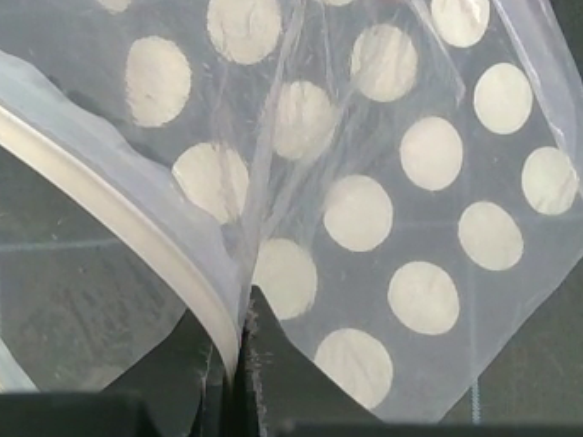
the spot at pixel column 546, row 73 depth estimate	30.4 cm
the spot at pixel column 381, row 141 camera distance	29.1 cm
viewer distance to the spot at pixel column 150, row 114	25.6 cm
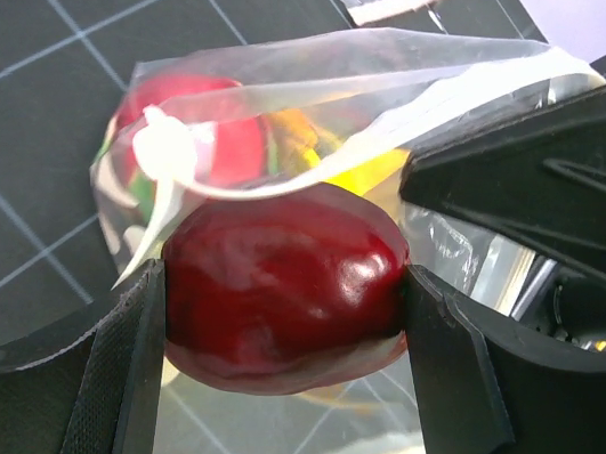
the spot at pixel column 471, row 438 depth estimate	9.0 cm
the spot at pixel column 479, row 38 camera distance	47.5 cm
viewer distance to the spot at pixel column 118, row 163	28.8 cm
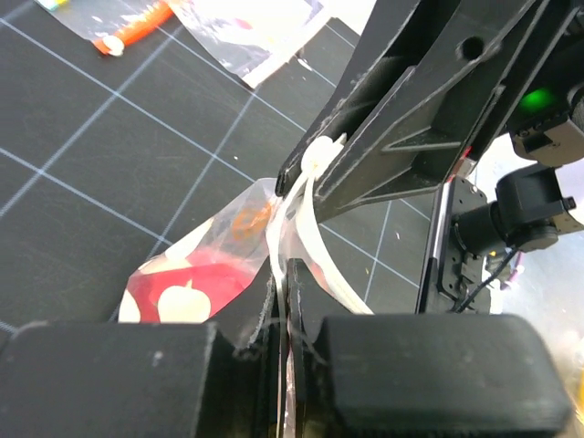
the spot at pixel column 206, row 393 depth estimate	3.4 cm
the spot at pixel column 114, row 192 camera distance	30.8 cm
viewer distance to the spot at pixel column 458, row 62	12.4 cm
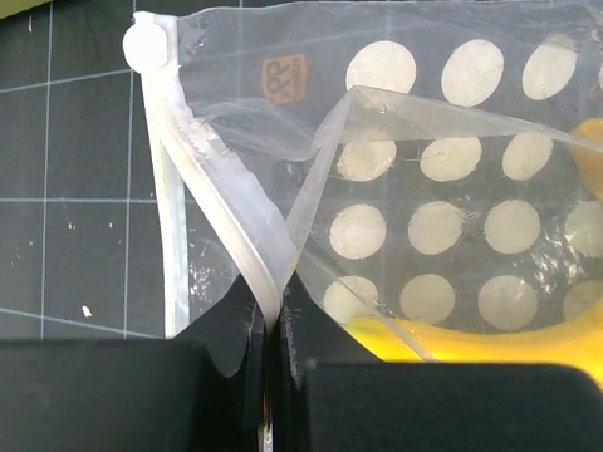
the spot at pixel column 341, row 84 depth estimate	30.2 cm
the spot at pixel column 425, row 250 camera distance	28.5 cm
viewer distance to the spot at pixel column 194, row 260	34.2 cm
